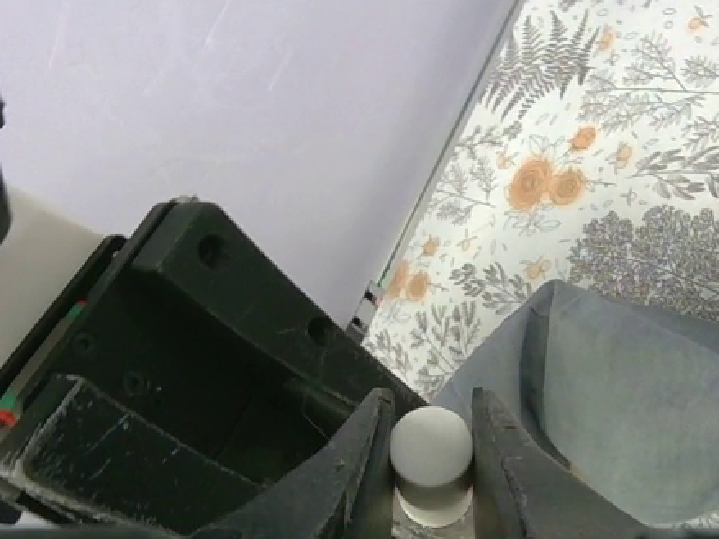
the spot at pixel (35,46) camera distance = 58.7 cm
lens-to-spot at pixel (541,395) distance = 41.0 cm
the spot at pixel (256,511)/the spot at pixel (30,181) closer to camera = the spot at pixel (256,511)
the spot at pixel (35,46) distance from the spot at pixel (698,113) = 49.4 cm
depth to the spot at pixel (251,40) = 65.1 cm
